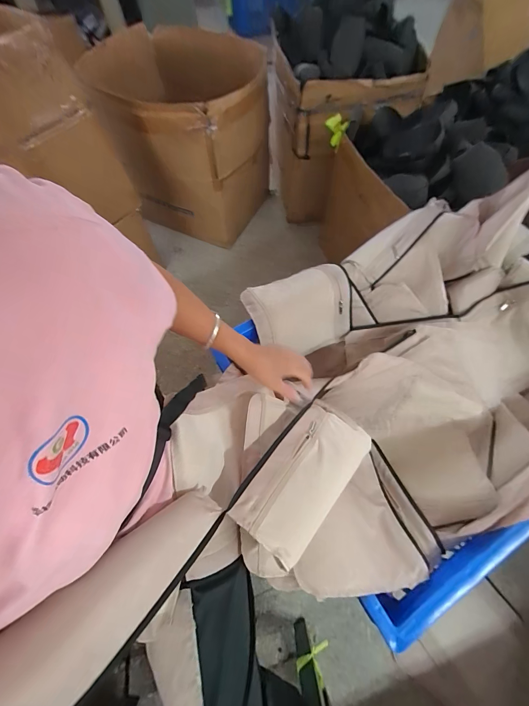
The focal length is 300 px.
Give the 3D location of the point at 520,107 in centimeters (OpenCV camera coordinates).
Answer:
(80.1, -76.6, 93.6)

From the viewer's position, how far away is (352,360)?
81.7 cm

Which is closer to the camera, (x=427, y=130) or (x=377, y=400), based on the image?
(x=377, y=400)

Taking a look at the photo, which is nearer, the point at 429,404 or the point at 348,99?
the point at 429,404

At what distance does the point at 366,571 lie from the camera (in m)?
0.480

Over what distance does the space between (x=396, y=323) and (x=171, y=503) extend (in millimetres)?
672

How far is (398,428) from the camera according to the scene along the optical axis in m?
0.732

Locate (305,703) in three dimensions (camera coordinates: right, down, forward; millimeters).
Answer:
(73, 624, 532)

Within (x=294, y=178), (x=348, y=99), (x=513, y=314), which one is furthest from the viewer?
(x=294, y=178)

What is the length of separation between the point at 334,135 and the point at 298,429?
40.79 inches

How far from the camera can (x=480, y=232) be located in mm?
724

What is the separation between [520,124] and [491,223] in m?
0.550

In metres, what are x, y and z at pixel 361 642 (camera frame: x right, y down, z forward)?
(0.263, 0.788, 0.814)

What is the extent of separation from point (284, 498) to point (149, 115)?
1.204 m

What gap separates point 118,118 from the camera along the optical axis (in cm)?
103.1

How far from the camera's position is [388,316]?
792mm

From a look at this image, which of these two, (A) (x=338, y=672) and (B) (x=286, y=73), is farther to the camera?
(B) (x=286, y=73)

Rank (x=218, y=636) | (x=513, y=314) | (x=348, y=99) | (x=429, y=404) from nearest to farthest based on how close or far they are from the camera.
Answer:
(x=218, y=636)
(x=429, y=404)
(x=513, y=314)
(x=348, y=99)

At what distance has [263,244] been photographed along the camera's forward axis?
1.455 m

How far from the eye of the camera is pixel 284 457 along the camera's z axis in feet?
1.642

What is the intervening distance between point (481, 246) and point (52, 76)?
3.723ft

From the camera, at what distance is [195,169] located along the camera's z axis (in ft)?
3.557

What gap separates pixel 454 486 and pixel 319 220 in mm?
1204
